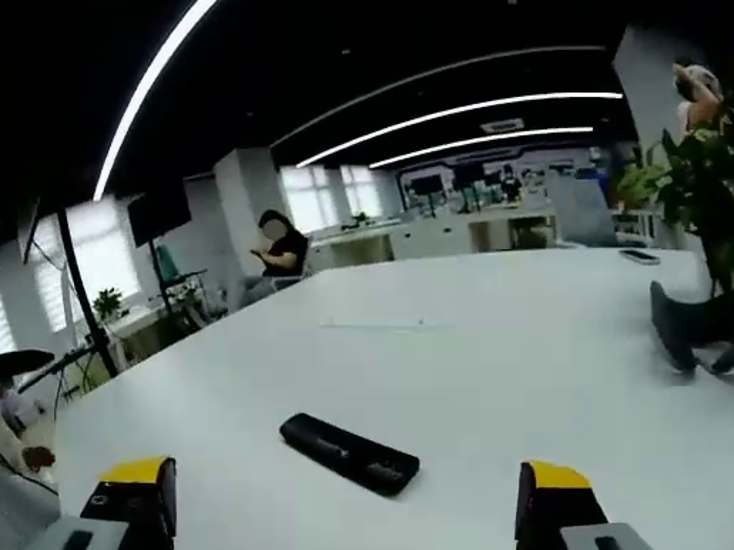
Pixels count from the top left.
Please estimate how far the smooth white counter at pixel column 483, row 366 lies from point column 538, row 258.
56.7 centimetres
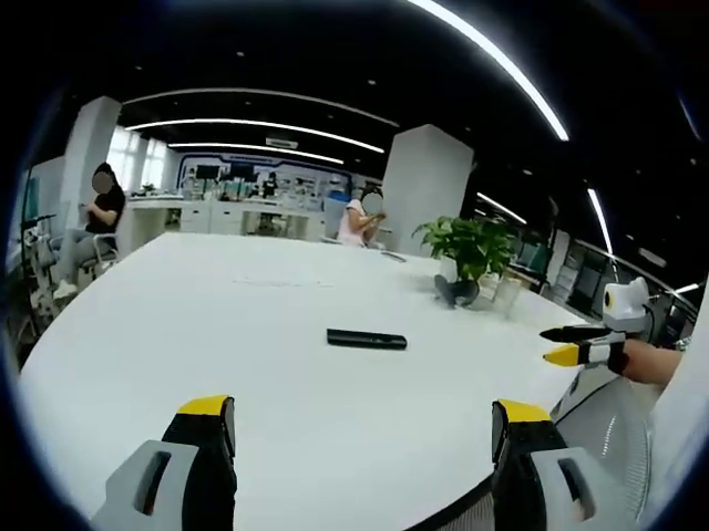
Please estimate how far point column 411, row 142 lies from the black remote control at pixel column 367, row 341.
327.4 centimetres
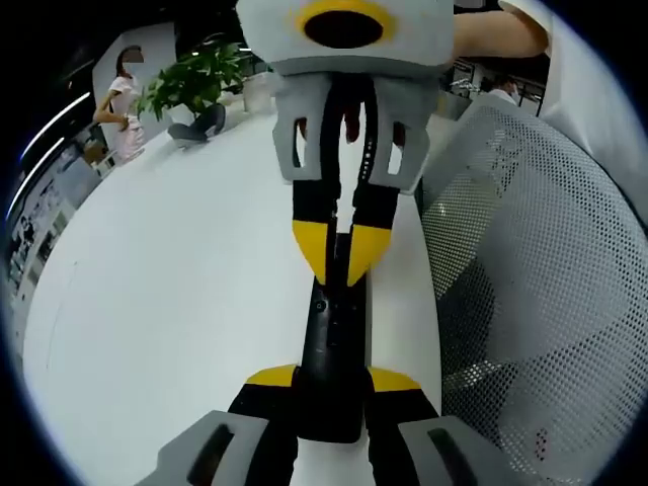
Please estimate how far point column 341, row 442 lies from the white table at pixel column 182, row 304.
16.8 centimetres
